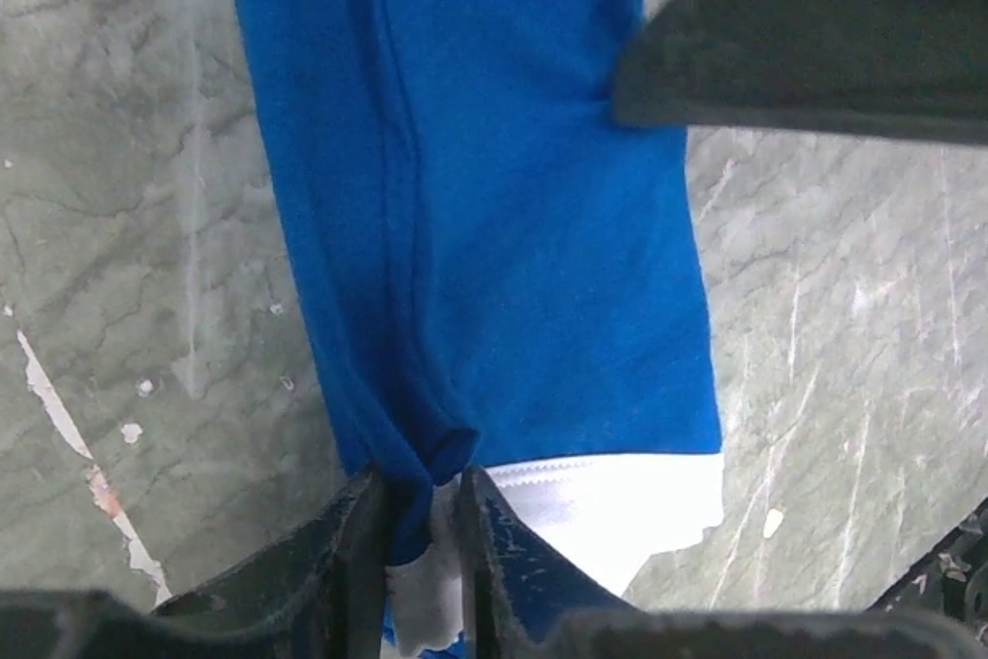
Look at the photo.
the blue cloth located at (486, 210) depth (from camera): 6 inches
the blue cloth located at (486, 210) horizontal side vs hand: right
